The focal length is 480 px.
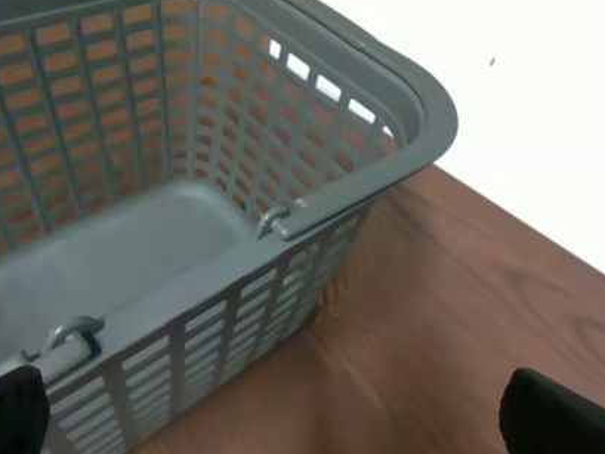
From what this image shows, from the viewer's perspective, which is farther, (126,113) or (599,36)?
(599,36)

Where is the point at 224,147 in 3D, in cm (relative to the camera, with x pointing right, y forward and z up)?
(-8.4, 50.6, 8.5)

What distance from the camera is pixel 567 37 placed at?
1.742ft

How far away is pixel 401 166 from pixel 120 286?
1.058 feet

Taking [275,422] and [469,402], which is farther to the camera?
[469,402]

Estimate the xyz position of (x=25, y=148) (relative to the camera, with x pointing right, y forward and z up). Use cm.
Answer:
(-23.7, 39.5, 6.7)

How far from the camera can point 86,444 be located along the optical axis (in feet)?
0.92

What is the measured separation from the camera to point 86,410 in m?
0.23

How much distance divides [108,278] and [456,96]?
485mm

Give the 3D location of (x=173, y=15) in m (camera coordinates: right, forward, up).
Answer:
(-0.114, 0.416, 0.187)

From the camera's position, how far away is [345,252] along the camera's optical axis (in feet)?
1.18

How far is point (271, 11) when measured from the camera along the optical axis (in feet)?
1.23

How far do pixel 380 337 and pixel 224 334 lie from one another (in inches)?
9.69

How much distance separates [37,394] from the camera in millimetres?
95

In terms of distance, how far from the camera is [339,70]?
0.35 m

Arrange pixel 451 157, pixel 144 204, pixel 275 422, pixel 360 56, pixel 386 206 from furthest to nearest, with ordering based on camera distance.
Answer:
pixel 451 157, pixel 386 206, pixel 144 204, pixel 275 422, pixel 360 56

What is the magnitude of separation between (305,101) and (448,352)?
30.0 cm

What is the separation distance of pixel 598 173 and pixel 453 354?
0.28 m

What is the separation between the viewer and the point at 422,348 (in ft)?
1.66

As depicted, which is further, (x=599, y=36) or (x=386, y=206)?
(x=386, y=206)

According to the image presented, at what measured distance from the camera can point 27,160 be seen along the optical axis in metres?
0.40

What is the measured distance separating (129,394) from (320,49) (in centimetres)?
26.5

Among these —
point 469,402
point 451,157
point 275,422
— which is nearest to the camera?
point 275,422
